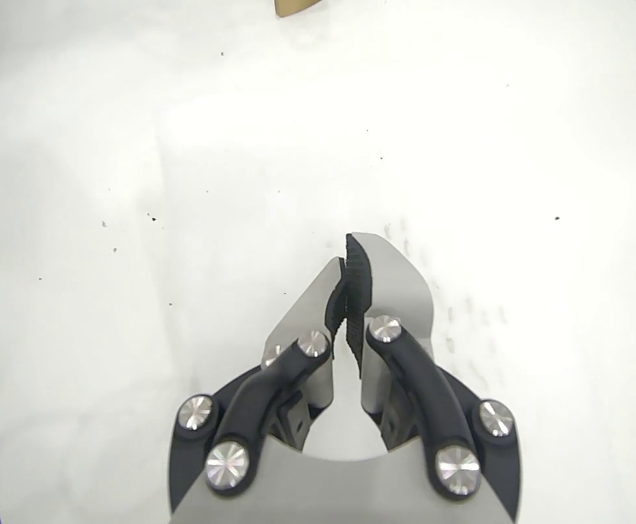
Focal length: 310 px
**At what distance from the camera does the point at (541, 19) appear? (in centimeters) Digits only.**
24.1

**Guess how far the point at (191, 336) is from the lens. (in centimeters) Digits only.**
16.6

**Report the depth value at the point at (115, 148). (in centimeters) Digits only.**
19.7

